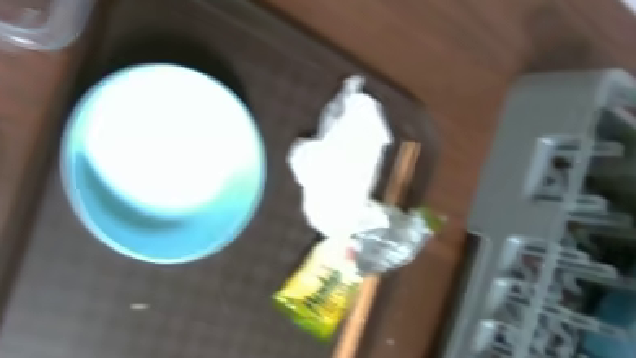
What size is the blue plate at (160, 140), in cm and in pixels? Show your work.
True size ≈ 12.4 cm
Edge pixels: (60, 163), (264, 163)
Size in pixels = 264 − 60 = 204 px
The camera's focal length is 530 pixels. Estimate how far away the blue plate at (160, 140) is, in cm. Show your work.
Distance from the camera = focal length × true size / size in pixels = 530 × 12.4 / 204 = 32.2 cm
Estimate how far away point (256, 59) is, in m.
0.389
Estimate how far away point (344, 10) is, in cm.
42.2
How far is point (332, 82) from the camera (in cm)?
42.5
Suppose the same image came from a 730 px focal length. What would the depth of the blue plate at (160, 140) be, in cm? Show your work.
Distance from the camera = focal length × true size / size in pixels = 730 × 12.4 / 204 = 44.4 cm
